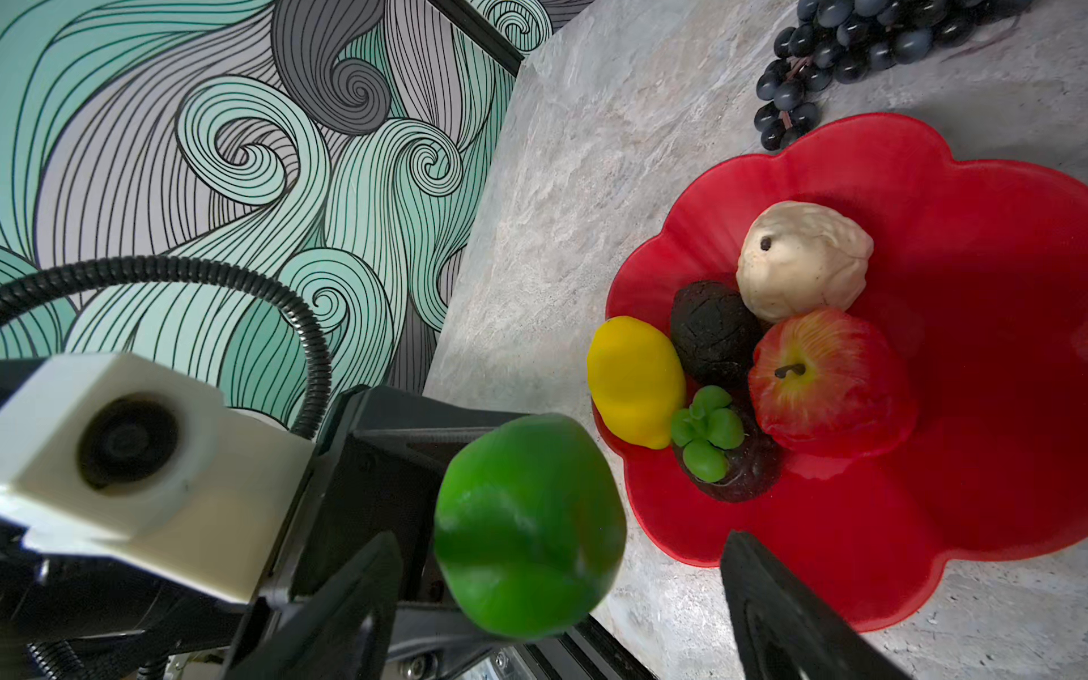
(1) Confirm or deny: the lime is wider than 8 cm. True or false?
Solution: false
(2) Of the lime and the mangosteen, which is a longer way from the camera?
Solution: the mangosteen
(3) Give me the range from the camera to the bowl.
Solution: 15 cm
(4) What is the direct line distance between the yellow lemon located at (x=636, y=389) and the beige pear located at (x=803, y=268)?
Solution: 11 cm
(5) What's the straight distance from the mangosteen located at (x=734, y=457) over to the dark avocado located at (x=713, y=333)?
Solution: 7 cm
